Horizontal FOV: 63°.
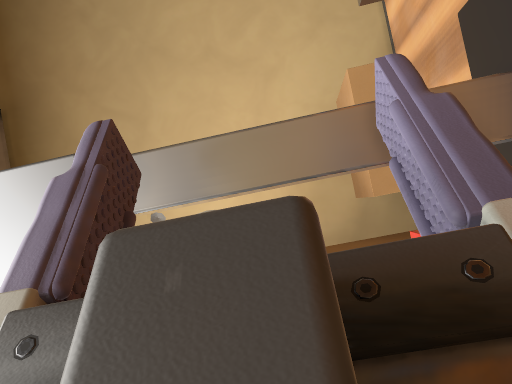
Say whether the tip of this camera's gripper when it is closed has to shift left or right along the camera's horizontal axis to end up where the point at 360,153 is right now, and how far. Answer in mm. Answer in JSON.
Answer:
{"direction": "right", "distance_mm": 51}

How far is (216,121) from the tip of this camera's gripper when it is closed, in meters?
3.268

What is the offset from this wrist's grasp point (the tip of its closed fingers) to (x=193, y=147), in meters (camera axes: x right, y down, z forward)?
(-0.027, 0.005, 0.044)

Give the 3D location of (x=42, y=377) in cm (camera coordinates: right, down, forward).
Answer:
(-3.6, 3.1, 7.0)

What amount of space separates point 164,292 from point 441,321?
0.041 metres

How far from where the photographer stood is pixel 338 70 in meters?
3.261

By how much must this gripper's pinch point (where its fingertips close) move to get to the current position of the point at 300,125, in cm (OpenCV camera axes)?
(2.4, -0.4, 3.9)

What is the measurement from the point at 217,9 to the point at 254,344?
367.8 cm

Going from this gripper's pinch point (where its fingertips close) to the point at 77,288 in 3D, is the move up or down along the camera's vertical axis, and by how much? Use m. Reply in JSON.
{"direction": "down", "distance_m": 0.052}

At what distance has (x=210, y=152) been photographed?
0.653 feet

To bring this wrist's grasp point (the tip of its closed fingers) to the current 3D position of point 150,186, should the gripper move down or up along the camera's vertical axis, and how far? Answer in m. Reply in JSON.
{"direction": "down", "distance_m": 0.024}

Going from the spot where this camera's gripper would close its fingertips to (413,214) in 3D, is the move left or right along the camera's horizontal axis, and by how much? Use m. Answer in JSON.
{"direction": "right", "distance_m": 0.049}

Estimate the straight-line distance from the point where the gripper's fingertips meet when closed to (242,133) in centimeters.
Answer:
4.2

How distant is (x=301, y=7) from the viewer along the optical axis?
3.306 metres

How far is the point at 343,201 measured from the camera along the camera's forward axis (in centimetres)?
323.3

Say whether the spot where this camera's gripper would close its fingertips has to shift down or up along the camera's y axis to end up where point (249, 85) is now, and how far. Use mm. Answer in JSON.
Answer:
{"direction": "up", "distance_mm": 831}

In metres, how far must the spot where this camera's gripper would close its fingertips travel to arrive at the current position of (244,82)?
3.302

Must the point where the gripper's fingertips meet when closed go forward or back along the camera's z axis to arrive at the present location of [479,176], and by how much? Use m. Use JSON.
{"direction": "back", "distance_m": 0.064}

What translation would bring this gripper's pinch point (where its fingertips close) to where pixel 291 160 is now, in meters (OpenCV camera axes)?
(0.020, 0.012, 0.039)

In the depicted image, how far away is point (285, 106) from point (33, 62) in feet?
7.222
